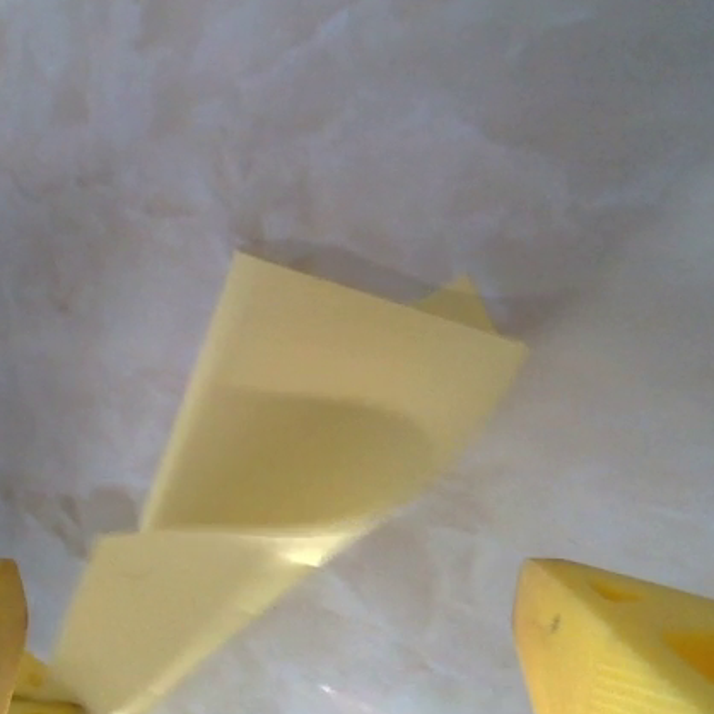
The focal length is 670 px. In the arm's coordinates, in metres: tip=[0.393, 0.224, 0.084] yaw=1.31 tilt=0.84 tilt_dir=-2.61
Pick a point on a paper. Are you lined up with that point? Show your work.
Paper: pixel (332, 397)
Going straight down, the gripper lands at: (467, 523)
Error right in the picture ~ -0.033 m
Error up in the picture ~ 0.028 m
Picture right, in the arm's axes = (cos(yaw), sin(yaw)) = (cos(1.31), sin(1.31)) = (0.258, 0.966)
Picture up, in the arm's axes = (-sin(yaw), cos(yaw)) = (-0.966, 0.258)
Move = error right * picture right + error up * picture up = -0.033 * (0.258, 0.966) + 0.028 * (-0.966, 0.258) = (-0.036, -0.025) m
New position = tip + move = (0.393, 0.224) + (-0.036, -0.025) = (0.357, 0.199) m
Distance to move = sqrt((-0.036)**2 + (-0.025)**2) = 0.044 m
Lined up (within 0.02 m)? 0.044 >= 0.02, so no
